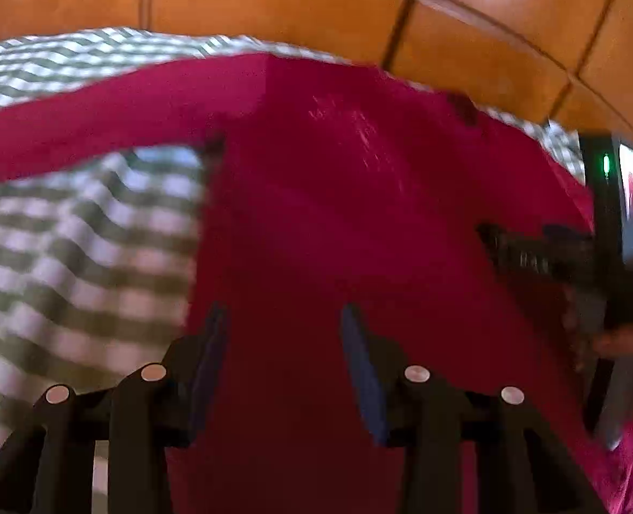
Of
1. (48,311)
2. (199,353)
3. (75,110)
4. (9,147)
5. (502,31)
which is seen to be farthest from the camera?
(502,31)

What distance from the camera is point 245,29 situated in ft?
1.296

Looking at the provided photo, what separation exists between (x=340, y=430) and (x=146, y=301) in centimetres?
11.1

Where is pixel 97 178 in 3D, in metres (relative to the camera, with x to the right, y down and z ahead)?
(-0.135, -0.047, 0.170)

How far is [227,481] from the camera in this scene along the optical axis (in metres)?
0.111

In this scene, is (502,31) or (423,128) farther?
(502,31)

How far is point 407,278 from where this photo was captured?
196 mm

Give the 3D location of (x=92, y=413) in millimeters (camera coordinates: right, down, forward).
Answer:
(-52, 39, 60)

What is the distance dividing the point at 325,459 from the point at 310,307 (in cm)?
7.6

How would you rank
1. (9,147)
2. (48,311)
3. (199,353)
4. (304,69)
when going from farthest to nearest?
(304,69)
(9,147)
(48,311)
(199,353)

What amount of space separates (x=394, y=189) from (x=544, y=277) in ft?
0.422

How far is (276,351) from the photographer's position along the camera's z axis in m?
0.151

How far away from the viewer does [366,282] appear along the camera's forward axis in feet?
0.613

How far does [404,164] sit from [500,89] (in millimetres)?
401

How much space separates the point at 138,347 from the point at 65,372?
1.55 inches

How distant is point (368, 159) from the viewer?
249 mm

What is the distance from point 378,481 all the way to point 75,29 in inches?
25.93

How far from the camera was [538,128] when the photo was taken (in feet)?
1.680

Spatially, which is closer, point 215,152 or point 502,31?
point 215,152

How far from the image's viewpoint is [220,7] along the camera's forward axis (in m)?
0.362

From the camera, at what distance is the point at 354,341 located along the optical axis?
101 millimetres

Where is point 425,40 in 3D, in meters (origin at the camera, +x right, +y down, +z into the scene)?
(0.178, -0.325, 0.414)

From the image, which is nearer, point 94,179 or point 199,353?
point 199,353
